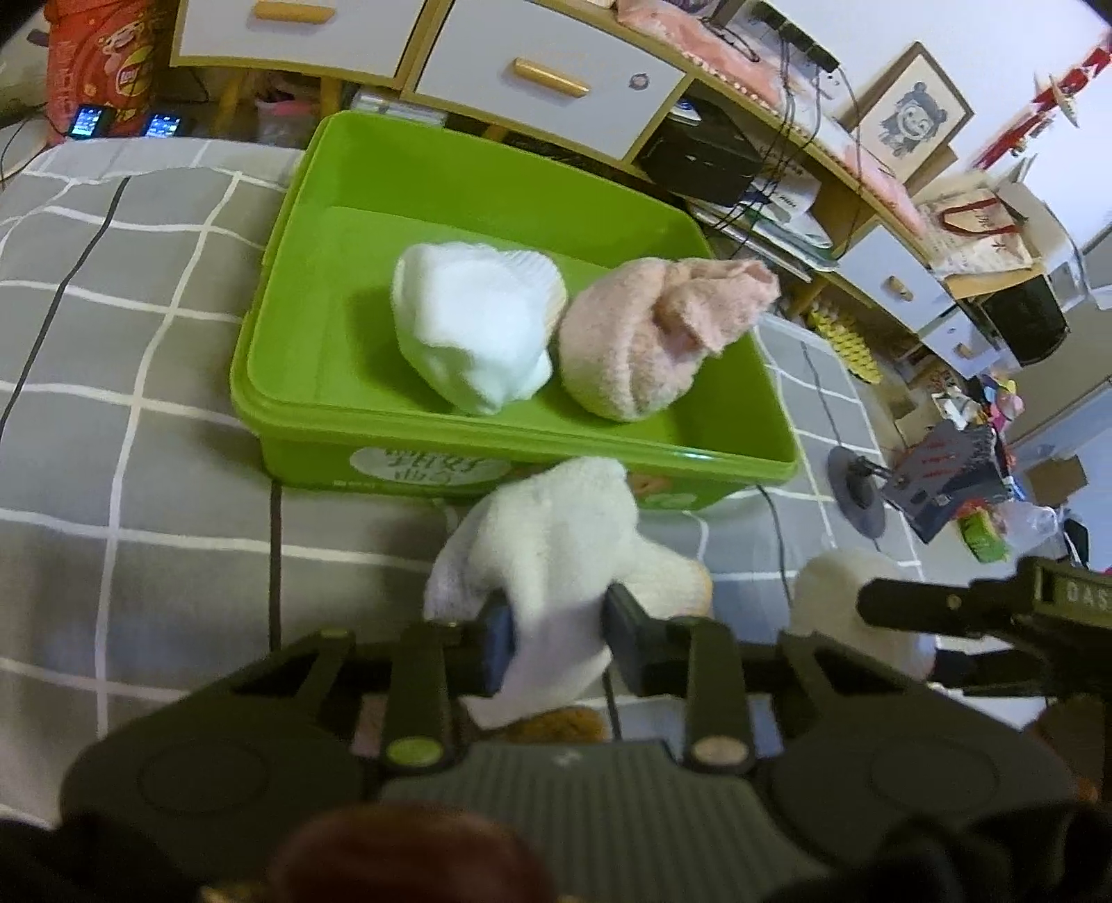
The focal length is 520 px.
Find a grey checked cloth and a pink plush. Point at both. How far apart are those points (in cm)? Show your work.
Grey checked cloth: pixel (137, 499), depth ≈ 14.6 cm
Pink plush: pixel (639, 333), depth ≈ 24.0 cm
Offset in the image plane ≈ 21.2 cm
Depth offset = 24.0 − 14.6 = 9.4 cm
Straight-line distance = √(offset in the image plane² + depth offset²) = √(21.2² + 9.4²) = 23.2 cm
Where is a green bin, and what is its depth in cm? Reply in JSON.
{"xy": [407, 199], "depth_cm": 27.3}
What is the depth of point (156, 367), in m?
0.168
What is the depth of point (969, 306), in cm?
108.3
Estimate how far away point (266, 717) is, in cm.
6.0
